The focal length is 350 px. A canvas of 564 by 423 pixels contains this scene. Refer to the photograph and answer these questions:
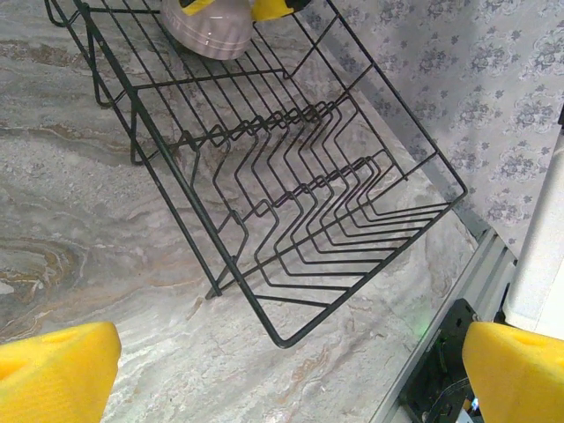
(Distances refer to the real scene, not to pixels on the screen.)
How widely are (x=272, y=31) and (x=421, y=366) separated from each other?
538mm

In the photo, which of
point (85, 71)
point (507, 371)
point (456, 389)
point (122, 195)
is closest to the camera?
point (507, 371)

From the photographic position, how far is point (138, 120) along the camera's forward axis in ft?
1.212

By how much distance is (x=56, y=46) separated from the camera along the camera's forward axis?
0.359 metres

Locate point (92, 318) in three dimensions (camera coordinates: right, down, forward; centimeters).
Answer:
(-15.3, 8.4, 27.0)

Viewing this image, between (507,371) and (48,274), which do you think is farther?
(48,274)

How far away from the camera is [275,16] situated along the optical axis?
42.9 cm

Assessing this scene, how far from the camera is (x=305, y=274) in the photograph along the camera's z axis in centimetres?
39.0

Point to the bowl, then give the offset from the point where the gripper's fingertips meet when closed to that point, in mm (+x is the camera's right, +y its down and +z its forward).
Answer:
(216, 31), offset (-82, -242, 301)

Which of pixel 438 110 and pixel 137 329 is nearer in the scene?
pixel 137 329

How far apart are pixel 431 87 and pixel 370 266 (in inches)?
14.75

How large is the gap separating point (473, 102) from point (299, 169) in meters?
0.355

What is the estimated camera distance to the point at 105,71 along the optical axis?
375 millimetres

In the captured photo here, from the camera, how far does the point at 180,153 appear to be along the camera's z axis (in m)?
0.376

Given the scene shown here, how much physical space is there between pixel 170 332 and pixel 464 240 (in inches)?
19.48

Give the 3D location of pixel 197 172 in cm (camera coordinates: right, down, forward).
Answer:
(-9.6, -4.3, 37.7)

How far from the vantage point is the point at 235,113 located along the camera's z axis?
43.8 cm

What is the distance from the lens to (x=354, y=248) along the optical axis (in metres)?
0.445
